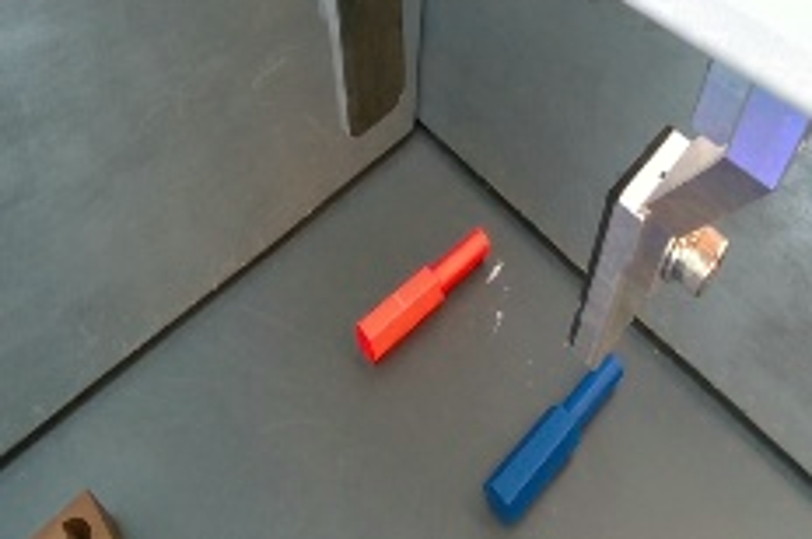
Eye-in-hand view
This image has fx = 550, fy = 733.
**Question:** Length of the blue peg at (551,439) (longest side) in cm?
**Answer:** 10.1 centimeters

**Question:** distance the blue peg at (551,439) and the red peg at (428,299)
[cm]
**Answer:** 10.1 centimeters

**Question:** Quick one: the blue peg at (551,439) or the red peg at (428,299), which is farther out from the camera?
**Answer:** the red peg

